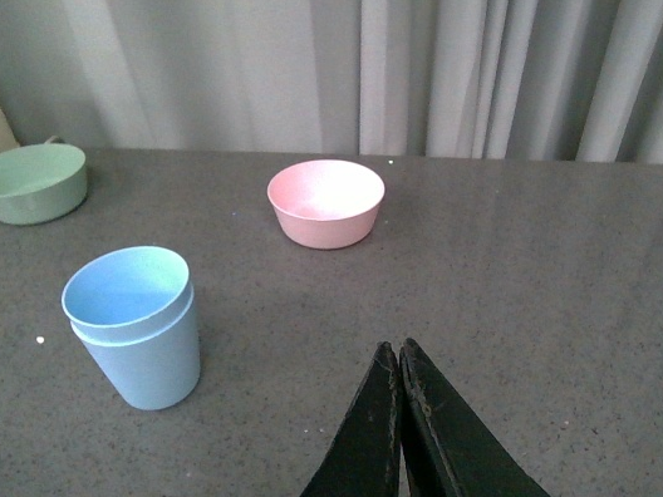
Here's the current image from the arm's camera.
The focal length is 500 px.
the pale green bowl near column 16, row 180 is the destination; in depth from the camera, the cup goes farther
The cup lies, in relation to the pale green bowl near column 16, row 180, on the right side of it in the image.
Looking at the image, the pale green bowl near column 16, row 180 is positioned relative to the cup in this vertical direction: up.
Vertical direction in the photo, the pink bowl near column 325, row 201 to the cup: down.
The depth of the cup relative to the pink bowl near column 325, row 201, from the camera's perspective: closer.
